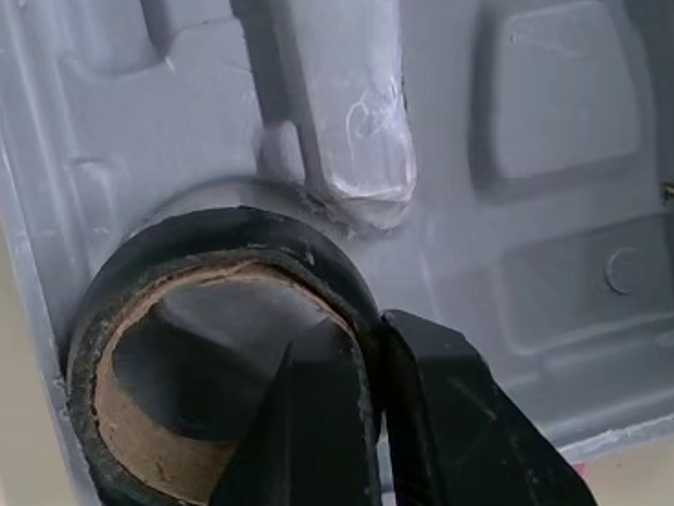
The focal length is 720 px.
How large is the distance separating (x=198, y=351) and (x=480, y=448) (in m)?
0.04

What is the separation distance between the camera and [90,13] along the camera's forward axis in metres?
0.10

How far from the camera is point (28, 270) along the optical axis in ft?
0.29

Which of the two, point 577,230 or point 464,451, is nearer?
point 464,451

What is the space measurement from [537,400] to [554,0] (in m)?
0.06

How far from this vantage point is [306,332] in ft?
0.30

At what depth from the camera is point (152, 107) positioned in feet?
0.32

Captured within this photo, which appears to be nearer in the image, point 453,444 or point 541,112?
point 453,444

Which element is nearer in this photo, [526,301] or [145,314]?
[145,314]

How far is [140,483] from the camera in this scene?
8.9cm

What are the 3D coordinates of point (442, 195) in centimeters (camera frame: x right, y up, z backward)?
(1.6, 0.9, -11.3)

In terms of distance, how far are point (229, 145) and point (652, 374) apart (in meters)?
0.07

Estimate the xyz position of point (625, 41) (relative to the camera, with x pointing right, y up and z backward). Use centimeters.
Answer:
(4.5, 3.3, -11.4)

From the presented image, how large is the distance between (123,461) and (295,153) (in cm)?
4.6

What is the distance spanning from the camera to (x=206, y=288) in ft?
0.31

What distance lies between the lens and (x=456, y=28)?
0.362 ft

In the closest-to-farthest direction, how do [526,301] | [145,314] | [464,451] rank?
1. [464,451]
2. [145,314]
3. [526,301]

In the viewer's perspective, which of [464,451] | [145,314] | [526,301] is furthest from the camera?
[526,301]

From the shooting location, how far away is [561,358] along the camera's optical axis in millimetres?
117

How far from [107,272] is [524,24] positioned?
72 mm

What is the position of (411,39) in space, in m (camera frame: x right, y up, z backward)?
(0.011, 0.032, -0.109)

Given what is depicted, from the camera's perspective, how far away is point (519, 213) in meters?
0.12
